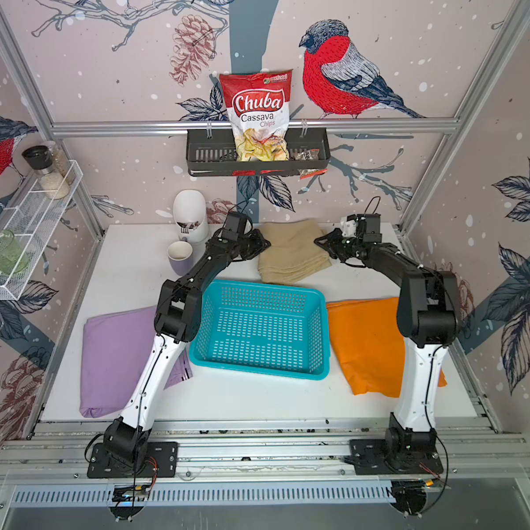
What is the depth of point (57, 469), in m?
0.744
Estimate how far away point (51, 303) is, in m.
0.986
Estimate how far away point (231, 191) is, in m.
1.173
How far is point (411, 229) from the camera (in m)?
1.247
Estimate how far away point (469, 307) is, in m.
0.942
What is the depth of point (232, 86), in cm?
80.2
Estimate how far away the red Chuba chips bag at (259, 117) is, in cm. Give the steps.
True size ≈ 15.9 cm
Edge pixels: (229, 119), (289, 115)
Apparent size = √((289 - 229)² + (119 - 115)²) = 60 px
Focal length ≈ 320 px
Distance from the camera = focal length × true size / apparent size = 320 × 15.9 / 60 = 84.8 cm
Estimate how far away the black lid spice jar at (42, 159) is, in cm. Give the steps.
True size ≈ 8.4 cm
Edge pixels: (29, 147), (54, 171)
Apparent size = √((54 - 29)² + (171 - 147)²) = 35 px
Distance from the camera = focal length × true size / apparent size = 320 × 8.4 / 35 = 76.8 cm
